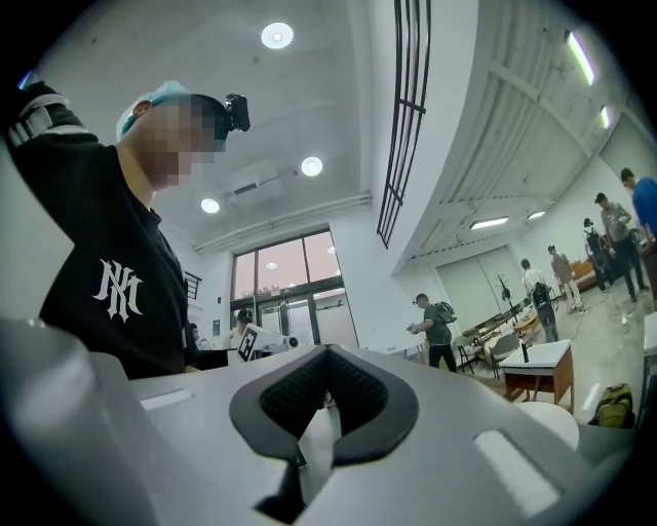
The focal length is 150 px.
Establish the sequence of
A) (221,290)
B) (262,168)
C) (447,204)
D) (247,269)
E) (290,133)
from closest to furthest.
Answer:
(447,204) → (290,133) → (262,168) → (221,290) → (247,269)

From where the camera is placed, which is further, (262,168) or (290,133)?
(262,168)

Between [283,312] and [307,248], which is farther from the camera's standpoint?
[307,248]

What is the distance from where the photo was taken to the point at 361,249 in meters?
4.11

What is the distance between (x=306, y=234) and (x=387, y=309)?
10.673 ft

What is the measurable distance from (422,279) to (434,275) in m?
0.38

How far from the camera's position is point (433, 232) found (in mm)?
2754

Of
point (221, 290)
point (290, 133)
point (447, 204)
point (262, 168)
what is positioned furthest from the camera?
point (221, 290)

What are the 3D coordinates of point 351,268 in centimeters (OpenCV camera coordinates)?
(62.4, 4.4, 395.0)

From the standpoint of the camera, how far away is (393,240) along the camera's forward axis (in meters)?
3.02

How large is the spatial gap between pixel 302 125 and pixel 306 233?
2998mm

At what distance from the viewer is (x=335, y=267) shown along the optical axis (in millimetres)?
4289

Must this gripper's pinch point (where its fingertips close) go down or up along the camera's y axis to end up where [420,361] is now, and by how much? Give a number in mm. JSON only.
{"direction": "down", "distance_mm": 1862}

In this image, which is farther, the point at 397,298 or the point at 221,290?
the point at 221,290

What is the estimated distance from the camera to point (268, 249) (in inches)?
193.33

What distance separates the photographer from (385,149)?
2568 millimetres

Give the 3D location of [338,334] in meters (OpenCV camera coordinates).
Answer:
(0.267, 1.647, 3.605)

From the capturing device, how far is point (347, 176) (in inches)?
160.75

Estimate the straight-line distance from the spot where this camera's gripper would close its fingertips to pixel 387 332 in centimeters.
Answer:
363.8

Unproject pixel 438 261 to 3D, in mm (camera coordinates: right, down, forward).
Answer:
(3020, -151, 3671)

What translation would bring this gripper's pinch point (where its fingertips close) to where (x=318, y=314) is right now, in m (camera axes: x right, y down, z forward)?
(-0.214, 1.182, 3.784)

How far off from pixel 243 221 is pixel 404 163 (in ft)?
15.62

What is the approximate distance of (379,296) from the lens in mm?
3560

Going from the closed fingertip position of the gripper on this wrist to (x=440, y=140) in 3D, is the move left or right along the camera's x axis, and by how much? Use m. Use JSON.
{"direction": "right", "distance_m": 1.101}

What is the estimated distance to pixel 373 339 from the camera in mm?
3168

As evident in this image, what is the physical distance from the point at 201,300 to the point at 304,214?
4303 millimetres

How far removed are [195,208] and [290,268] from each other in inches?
139.10
